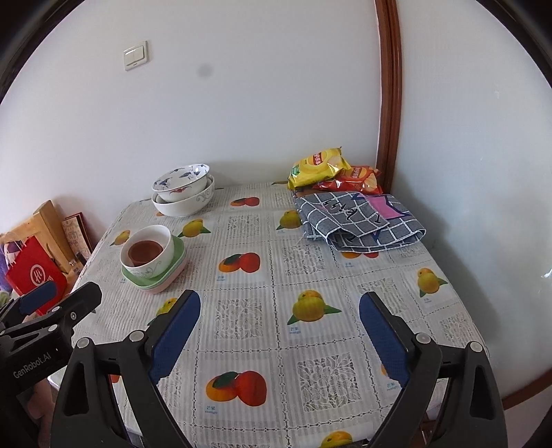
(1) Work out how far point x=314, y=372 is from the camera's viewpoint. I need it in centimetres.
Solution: 24.5
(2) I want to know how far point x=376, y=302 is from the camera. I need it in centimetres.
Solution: 9.8
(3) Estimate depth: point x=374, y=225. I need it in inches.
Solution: 17.3
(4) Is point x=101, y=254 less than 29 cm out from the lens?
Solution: no
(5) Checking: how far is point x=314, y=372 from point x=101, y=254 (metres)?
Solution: 0.608
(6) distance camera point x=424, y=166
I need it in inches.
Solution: 20.1
